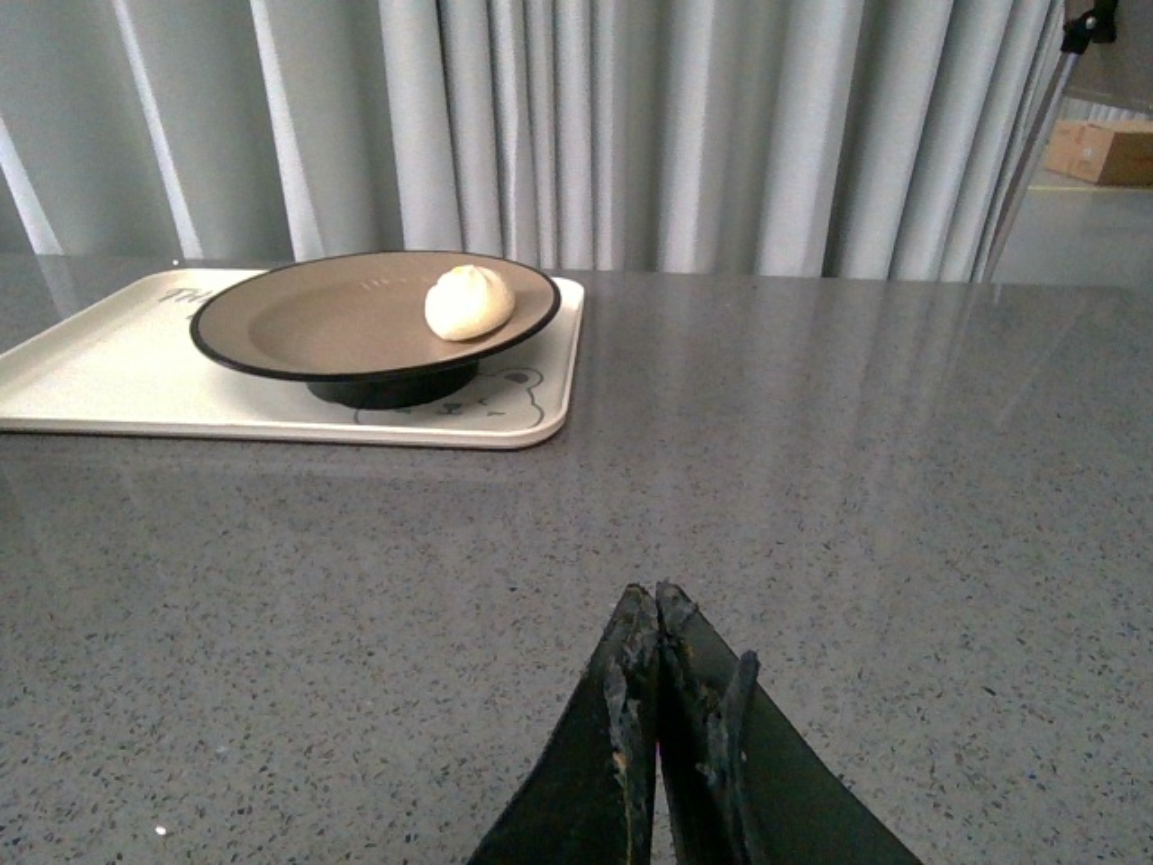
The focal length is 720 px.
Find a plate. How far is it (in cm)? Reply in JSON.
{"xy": [337, 325], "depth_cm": 50.3}
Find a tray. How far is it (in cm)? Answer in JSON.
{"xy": [121, 370], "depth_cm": 48.6}
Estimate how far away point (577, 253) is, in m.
0.69
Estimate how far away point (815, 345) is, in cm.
54.1
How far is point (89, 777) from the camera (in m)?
0.23
